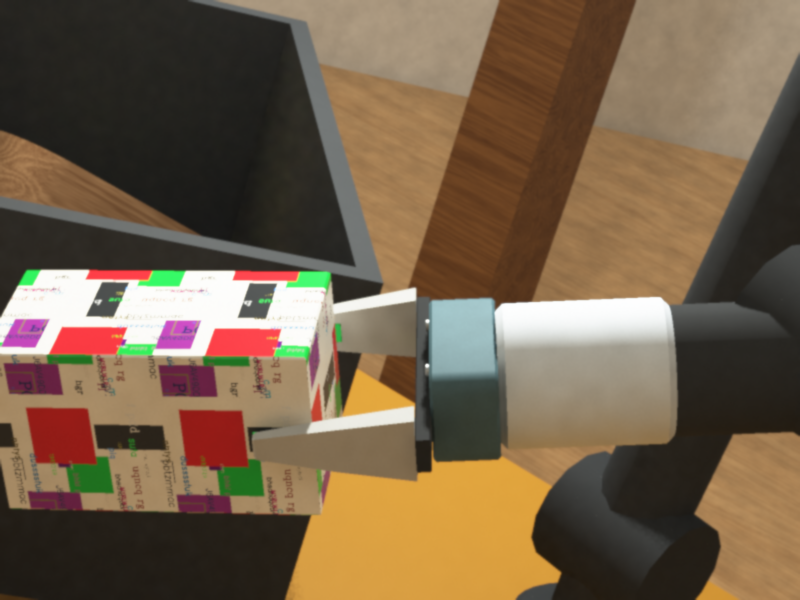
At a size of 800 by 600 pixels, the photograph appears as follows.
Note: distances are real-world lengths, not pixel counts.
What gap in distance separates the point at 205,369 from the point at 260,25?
605 mm

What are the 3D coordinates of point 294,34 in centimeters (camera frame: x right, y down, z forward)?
(-7.0, -17.6, 131.4)

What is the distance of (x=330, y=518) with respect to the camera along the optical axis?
120.9cm

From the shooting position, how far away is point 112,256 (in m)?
0.967

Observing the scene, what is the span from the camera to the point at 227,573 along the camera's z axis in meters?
1.060

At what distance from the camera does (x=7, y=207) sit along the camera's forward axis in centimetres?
94.9

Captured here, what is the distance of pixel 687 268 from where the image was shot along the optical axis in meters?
3.931

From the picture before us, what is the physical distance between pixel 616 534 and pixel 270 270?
0.787 feet

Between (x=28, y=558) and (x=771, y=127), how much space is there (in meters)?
0.445

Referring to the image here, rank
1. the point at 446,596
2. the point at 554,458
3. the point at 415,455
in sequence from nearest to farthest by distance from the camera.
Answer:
the point at 415,455
the point at 446,596
the point at 554,458

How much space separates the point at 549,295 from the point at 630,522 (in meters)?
2.561

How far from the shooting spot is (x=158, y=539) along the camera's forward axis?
3.427 feet

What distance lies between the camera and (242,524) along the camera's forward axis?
1048 mm

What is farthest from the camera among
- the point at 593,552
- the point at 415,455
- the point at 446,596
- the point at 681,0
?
the point at 681,0

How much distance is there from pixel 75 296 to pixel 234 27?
1.814 feet

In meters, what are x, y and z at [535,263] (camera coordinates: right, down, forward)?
(0.199, -0.054, 2.914)

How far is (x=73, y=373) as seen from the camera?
77.1cm

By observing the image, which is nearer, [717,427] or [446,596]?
[717,427]

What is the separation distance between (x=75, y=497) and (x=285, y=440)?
98 mm

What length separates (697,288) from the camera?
40.72 inches

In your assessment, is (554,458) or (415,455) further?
(554,458)

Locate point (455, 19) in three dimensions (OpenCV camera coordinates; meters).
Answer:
(0.124, -0.626, 4.420)

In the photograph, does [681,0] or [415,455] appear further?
[681,0]
